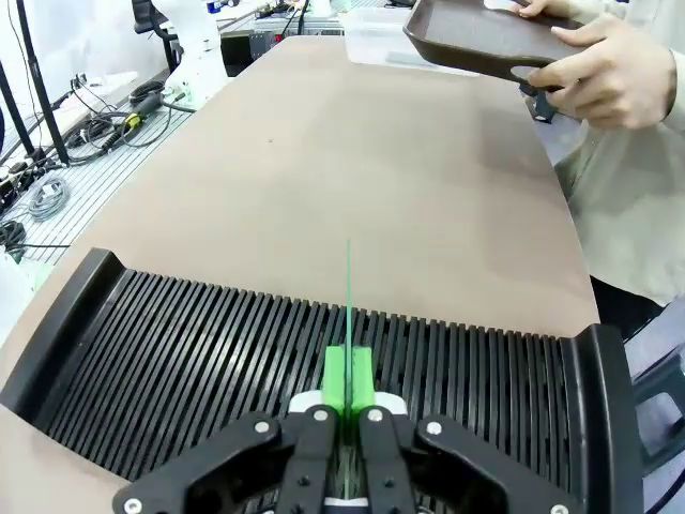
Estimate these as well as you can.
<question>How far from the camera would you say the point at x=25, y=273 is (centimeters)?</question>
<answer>52.0 cm</answer>
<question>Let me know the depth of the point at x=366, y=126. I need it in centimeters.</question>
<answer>55.3 cm</answer>
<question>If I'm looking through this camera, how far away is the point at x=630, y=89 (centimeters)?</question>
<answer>22.8 cm</answer>
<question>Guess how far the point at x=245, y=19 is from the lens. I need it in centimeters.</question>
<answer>181.3 cm</answer>
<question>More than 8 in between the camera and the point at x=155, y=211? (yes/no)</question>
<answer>yes</answer>
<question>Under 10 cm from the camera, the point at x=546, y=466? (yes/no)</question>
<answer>no</answer>
